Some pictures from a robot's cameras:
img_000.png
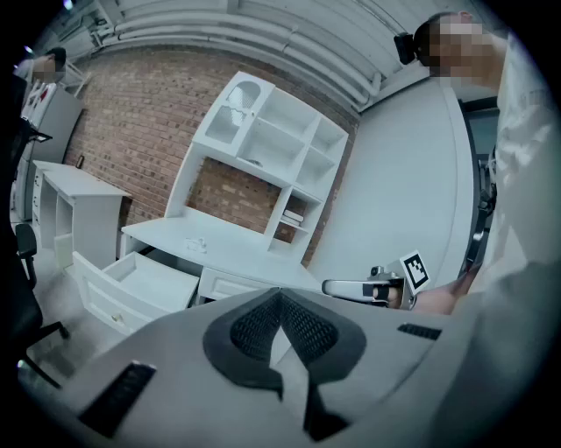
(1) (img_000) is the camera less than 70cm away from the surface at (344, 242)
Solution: no
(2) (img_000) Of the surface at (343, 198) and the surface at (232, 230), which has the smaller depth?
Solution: the surface at (232, 230)
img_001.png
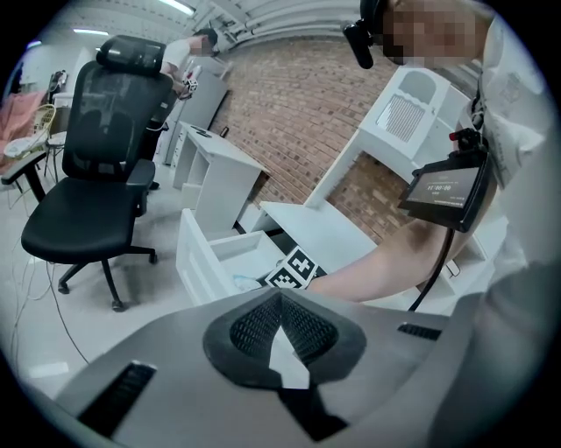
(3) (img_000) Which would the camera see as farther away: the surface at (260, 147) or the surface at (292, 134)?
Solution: the surface at (260, 147)
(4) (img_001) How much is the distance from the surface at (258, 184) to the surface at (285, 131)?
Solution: 57.9cm
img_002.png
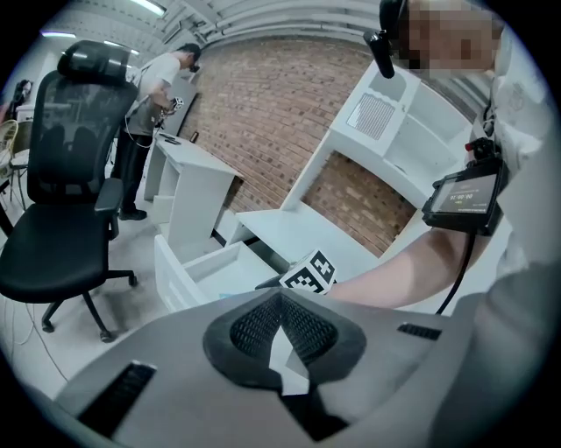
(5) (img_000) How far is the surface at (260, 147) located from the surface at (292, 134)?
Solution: 29.8cm
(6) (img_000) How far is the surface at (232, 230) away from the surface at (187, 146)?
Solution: 82.8cm
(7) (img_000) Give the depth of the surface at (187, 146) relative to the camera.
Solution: 90.1cm
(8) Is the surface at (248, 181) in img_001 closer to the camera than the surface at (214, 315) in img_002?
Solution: no
